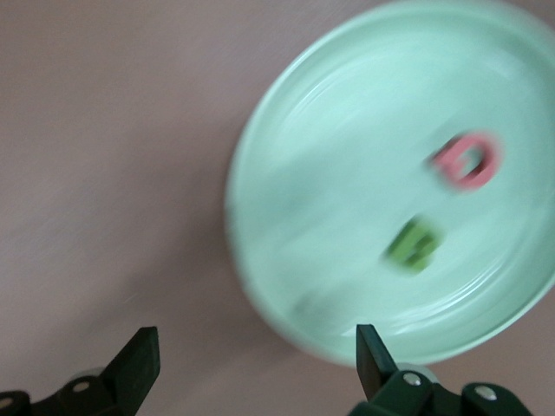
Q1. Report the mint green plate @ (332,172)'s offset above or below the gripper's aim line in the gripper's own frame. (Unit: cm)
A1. up 7.7

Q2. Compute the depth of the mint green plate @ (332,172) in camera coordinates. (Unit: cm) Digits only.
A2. 19.2

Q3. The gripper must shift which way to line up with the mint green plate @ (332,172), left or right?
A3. right

